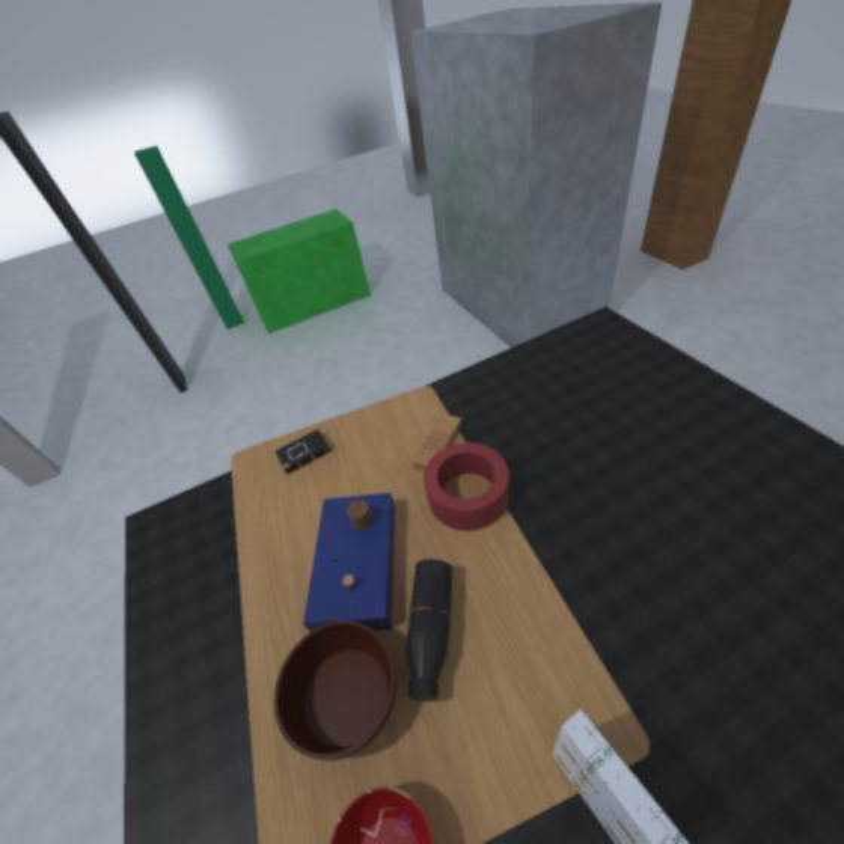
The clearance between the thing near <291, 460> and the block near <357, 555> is 4.2 in.
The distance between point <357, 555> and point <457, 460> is 7.3 in.
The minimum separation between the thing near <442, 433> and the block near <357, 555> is 2.7 in.
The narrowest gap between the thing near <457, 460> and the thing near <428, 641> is 2.5 in.
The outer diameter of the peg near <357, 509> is 1.1 in.
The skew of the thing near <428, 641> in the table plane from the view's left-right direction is 84 degrees.
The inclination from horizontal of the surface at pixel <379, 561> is 1 degree.
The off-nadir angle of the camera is 45 degrees.
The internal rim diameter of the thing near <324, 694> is 4.4 in.
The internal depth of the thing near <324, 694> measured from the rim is 1.8 in.
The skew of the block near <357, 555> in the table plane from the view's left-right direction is 89 degrees.
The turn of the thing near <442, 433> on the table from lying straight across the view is 66 degrees.
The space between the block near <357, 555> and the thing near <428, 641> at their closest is 0.9 in.
